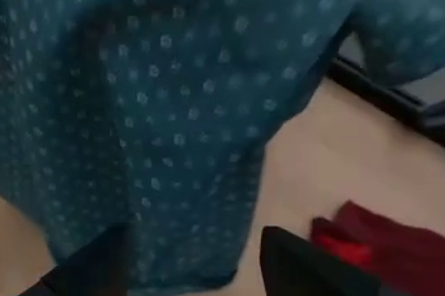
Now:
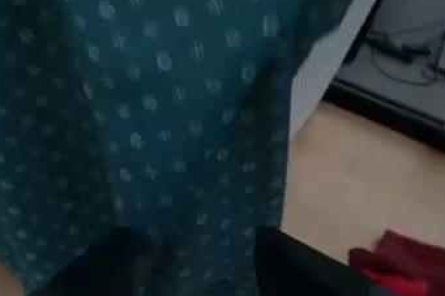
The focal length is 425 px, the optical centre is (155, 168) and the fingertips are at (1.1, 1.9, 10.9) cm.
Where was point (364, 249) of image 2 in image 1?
[325, 218]
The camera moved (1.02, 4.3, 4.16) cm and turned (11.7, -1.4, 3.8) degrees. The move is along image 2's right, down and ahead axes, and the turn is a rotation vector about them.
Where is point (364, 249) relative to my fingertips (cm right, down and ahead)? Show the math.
In image 1: (325, 218)
Lens distortion: small
Without the rotation = (325, 218) rotated by (-11.7, 1.4, -3.8) degrees = (351, 298)
Disparity in y = 298 - 249 = 49 px
Pixels from centre = 298 - 168 = 130 px
Depth = (focal length · move down - pixels from centre · move ahead) / disparity = (425 · 4.3 - 130 · 4.16) / 49 = (1827.5 - 540.8) / 49 = 1286.7 / 49 = 26.3 cm
Right of the camera ≈ 13.1 cm
Down from the camera ≈ 5.0 cm
From the fingertips = (right, down, depth) - fingertips = (13.1, 5.0, 26.3) - (1.1, 1.9, 10.9) = (12.0, 3.1, 15.4) cm
Is that point where the fingertips would close? no
